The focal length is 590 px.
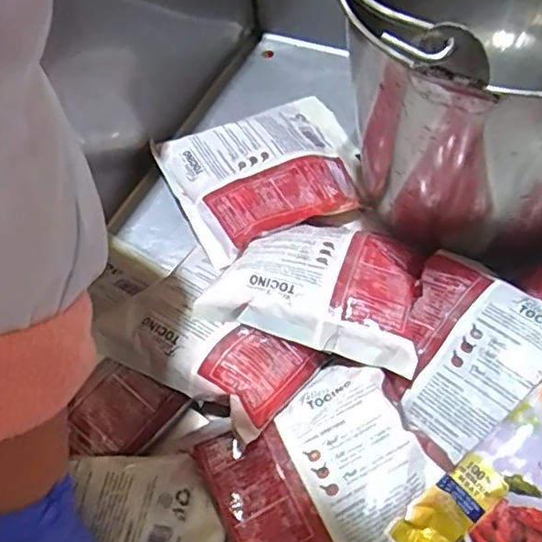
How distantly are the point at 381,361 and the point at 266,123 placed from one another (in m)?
0.240

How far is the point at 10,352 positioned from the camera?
0.262 meters

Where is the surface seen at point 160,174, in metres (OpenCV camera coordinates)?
(-0.095, -0.083, 0.514)

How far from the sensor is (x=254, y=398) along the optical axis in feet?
1.183

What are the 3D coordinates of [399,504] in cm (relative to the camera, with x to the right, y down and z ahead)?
(7.4, 13.3, 33.8)

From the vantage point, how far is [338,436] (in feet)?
1.158

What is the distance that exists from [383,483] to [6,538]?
0.201 metres

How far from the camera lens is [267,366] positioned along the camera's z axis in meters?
0.378

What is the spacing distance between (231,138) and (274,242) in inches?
4.67

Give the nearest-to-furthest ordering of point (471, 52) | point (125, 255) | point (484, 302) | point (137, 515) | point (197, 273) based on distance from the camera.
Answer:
1. point (471, 52)
2. point (137, 515)
3. point (484, 302)
4. point (197, 273)
5. point (125, 255)

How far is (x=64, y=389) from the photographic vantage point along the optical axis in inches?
11.17

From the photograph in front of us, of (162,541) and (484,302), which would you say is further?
(484,302)

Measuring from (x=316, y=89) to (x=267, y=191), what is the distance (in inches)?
6.16

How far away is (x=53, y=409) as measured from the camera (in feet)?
0.936

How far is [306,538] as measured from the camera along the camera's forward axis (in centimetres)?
33.3

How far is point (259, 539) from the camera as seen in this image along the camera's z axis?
0.339 m

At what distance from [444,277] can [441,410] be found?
3.54 inches

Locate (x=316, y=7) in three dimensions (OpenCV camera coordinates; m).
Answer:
(0.042, -0.239, 0.541)

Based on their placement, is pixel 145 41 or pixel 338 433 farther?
pixel 145 41

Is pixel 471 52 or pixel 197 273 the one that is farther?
pixel 197 273

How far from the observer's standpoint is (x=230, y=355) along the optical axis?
0.374 metres

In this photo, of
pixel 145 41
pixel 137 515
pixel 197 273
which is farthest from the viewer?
pixel 145 41

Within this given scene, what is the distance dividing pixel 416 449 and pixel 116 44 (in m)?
0.480
